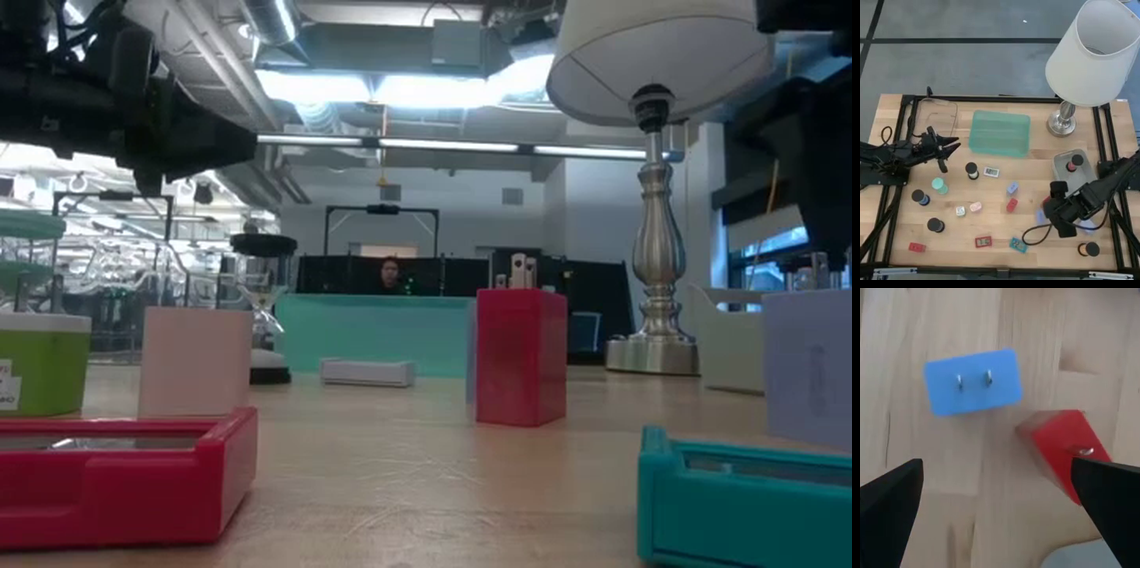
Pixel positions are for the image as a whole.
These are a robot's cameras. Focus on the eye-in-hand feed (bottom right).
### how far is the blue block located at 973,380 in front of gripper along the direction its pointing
2.6 centimeters.

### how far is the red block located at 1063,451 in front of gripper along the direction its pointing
1.7 centimeters.

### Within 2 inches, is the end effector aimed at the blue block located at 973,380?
Yes.

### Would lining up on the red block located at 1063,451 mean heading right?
Yes.

